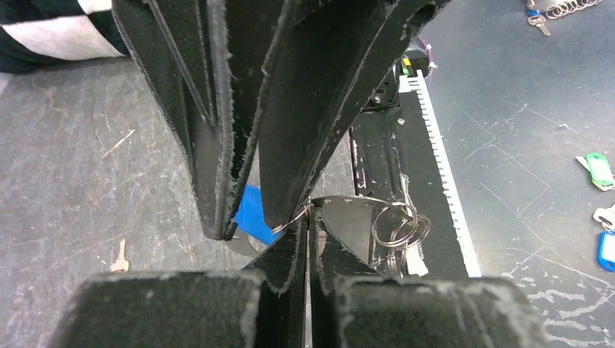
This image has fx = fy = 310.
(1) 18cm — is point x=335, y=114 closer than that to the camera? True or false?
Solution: True
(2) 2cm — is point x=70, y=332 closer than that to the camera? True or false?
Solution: False
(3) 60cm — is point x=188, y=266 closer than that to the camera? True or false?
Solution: True
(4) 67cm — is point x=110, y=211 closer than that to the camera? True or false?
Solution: True
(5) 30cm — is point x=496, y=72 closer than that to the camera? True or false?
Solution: False
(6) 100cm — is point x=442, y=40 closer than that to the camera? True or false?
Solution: True
